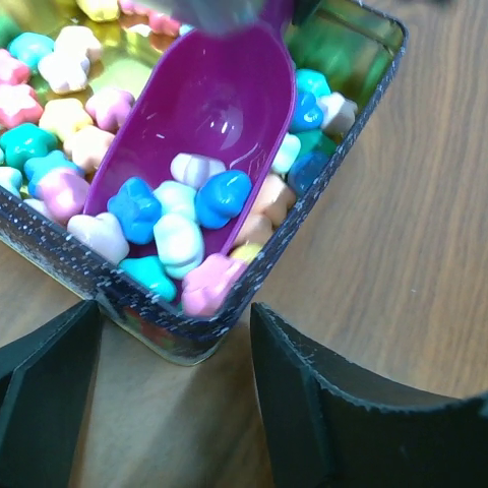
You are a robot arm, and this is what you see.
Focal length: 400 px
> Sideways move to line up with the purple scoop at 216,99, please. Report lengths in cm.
right 1.7
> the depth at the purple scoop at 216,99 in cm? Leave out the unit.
16.9
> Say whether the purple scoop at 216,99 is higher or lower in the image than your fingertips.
higher
